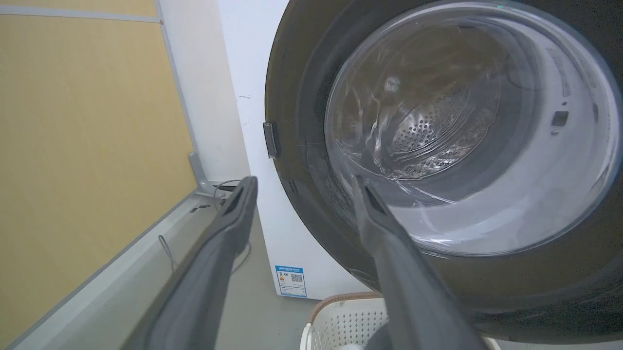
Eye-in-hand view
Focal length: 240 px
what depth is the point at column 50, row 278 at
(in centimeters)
58.4 cm.
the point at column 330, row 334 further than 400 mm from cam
Yes.
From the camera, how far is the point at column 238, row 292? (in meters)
0.685 m.
